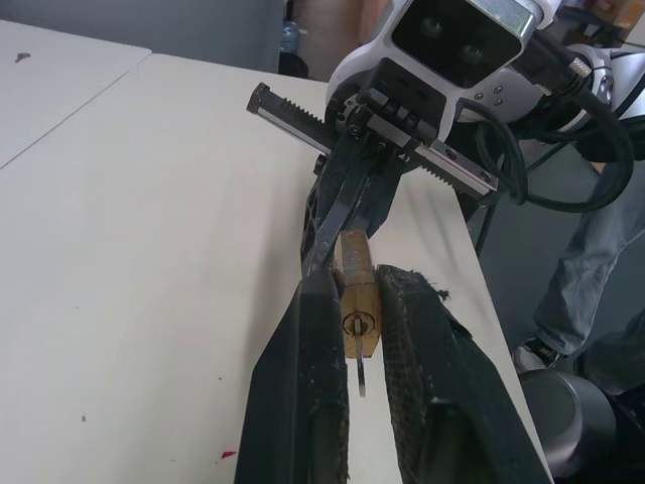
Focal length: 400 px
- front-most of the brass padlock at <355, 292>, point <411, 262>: brass padlock at <355, 292>
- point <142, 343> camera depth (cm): 22.4
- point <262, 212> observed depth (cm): 33.0
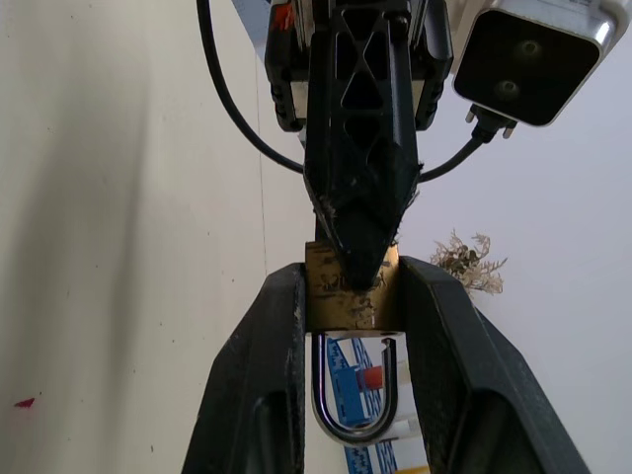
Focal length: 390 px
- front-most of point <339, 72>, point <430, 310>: point <430, 310>
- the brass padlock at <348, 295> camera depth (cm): 9.0
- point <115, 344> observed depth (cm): 18.4
